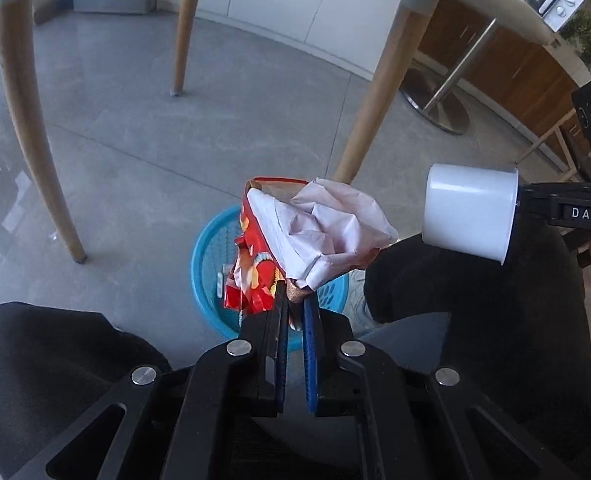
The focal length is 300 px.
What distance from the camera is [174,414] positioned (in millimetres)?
66

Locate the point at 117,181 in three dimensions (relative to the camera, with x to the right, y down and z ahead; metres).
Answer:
(-0.457, -0.141, 0.669)

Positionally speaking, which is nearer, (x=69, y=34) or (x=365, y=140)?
(x=365, y=140)

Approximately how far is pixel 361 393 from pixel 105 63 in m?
1.225

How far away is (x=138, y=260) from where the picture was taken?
2.026 ft

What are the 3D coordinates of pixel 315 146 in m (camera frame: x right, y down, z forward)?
(0.063, -0.287, 0.900)

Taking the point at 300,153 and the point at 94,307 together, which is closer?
the point at 94,307

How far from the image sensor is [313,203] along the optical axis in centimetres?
11.7

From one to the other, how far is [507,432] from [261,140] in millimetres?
883

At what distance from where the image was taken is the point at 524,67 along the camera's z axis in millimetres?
1148

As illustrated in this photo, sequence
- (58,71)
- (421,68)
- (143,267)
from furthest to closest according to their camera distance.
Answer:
1. (421,68)
2. (58,71)
3. (143,267)

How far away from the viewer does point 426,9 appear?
267mm

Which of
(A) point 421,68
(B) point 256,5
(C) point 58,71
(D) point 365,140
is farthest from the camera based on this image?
(A) point 421,68

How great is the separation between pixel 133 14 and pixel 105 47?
30.5 cm

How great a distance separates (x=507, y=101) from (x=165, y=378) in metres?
2.063

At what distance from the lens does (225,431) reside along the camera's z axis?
2.19 inches

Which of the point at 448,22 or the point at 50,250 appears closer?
the point at 50,250

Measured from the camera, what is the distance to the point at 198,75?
0.888 metres

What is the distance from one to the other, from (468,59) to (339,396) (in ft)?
4.701

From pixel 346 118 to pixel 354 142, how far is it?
55.0cm

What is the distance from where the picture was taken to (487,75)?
50.64 inches

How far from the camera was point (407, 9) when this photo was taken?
28.6cm

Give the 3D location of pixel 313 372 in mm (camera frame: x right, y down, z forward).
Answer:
(5, 36, 77)
